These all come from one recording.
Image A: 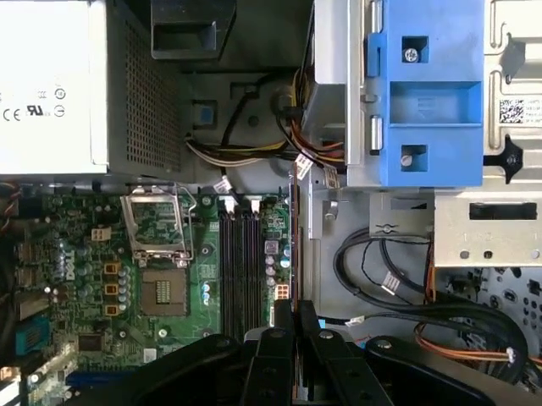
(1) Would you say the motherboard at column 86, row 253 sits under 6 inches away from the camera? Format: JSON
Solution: {"result": false}
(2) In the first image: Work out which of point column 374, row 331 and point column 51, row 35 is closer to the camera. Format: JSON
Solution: {"result": "point column 51, row 35"}
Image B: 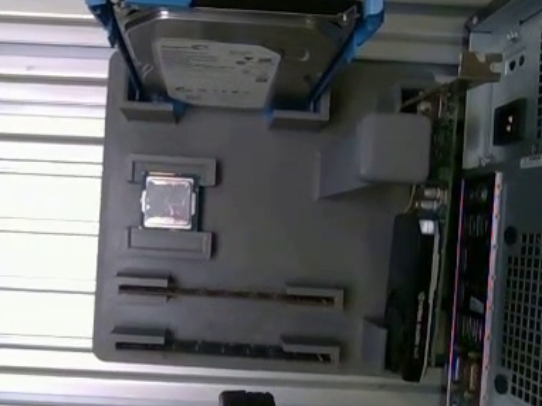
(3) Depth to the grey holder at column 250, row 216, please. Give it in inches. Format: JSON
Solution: {"result_in": 14.5}
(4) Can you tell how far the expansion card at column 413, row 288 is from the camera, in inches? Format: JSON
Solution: {"result_in": 12.1}
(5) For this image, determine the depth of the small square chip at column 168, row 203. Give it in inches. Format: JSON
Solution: {"result_in": 13.9}
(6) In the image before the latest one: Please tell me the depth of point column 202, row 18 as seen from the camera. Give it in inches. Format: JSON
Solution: {"result_in": 5.7}
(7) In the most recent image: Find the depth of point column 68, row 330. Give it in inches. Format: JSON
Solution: {"result_in": 14.1}
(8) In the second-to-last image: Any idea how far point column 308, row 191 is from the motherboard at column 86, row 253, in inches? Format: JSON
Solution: {"result_in": 7.9}
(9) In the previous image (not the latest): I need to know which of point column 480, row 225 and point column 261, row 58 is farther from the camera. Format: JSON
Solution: {"result": "point column 261, row 58"}
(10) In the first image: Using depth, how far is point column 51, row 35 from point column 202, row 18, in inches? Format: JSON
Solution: {"result_in": 2.6}
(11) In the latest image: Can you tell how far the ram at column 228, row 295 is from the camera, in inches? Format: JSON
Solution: {"result_in": 14.3}
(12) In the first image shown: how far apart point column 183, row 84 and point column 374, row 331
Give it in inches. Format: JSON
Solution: {"result_in": 10.7}
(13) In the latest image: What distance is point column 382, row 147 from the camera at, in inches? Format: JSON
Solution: {"result_in": 9.5}
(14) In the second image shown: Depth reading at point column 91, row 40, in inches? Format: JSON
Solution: {"result_in": 14.6}
